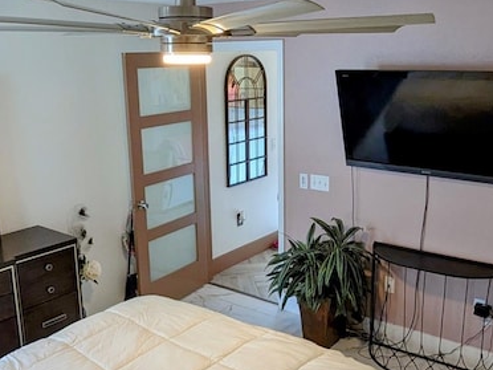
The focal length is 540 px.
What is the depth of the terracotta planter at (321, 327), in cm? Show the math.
Endpoints: (325, 300), (325, 348)
Physical size ≈ 33.3 cm
Size in the image = 348 − 300 = 48 px
Distance from the camera = focal length × physical size ÷ size in the image = 540 × 33.3 ÷ 48 = 374.6 cm
